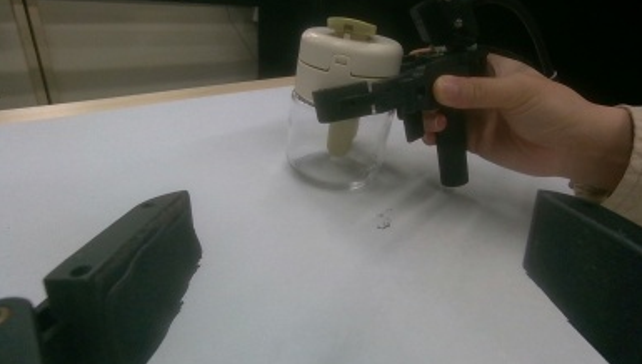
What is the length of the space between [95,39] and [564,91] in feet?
4.997

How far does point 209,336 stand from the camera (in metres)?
0.171

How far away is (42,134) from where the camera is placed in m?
0.322

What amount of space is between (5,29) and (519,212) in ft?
4.903

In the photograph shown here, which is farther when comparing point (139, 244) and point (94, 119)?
point (94, 119)

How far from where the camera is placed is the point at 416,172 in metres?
0.347

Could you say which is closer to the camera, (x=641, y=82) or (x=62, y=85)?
(x=641, y=82)

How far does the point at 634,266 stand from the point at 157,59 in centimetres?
169.4

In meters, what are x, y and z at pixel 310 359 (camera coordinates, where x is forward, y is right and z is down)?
(0.166, -0.005, 0.082)

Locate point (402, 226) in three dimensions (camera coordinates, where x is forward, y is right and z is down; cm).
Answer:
(26.8, 6.1, 3.3)

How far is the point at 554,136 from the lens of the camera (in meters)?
0.235

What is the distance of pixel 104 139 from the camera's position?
1.080ft

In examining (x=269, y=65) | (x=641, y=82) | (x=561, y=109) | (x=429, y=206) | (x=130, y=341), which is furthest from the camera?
(x=269, y=65)

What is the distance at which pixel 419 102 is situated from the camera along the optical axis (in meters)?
0.230

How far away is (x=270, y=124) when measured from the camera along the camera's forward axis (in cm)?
40.8

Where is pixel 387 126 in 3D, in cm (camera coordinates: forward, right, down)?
(28.7, 5.3, -4.4)

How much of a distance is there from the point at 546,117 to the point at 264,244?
197 millimetres

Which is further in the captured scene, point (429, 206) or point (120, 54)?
point (120, 54)

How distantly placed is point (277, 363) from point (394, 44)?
21.6 centimetres

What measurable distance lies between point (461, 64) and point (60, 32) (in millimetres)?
1453

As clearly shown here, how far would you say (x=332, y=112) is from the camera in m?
0.246

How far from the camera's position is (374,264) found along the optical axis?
22.8 cm

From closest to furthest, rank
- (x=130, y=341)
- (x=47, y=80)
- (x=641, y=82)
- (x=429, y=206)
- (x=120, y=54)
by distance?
(x=130, y=341) → (x=429, y=206) → (x=641, y=82) → (x=47, y=80) → (x=120, y=54)
